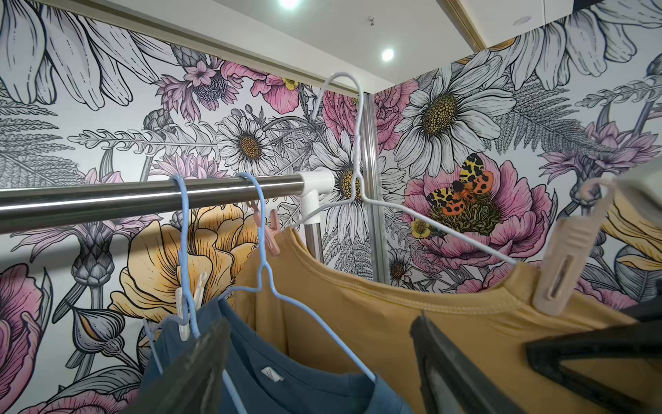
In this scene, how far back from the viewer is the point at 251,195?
213 millimetres

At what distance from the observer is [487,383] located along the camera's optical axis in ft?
0.205

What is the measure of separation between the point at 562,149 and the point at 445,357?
587 millimetres

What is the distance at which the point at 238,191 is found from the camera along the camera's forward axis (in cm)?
20.4

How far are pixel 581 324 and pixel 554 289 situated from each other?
21 millimetres

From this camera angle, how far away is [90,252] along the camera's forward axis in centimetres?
30.0

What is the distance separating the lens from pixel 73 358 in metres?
0.283

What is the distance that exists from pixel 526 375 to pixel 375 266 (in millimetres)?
608

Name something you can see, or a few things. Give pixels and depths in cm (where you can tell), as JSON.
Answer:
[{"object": "beige clothespin", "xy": [558, 265], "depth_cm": 13.5}, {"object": "pink clothespin", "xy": [271, 235]}]

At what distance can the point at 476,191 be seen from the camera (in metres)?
0.557

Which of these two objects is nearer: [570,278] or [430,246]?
[570,278]

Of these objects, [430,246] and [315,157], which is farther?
[430,246]

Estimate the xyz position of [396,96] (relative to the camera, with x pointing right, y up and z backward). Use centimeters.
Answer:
(21.0, 28.2, -67.0)

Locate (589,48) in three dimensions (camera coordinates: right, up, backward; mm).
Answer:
(478, 255, -416)

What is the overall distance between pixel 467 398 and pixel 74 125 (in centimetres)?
45.0

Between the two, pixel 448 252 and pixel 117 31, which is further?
pixel 448 252

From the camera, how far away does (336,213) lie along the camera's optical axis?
639mm

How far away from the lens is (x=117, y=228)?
0.321 metres
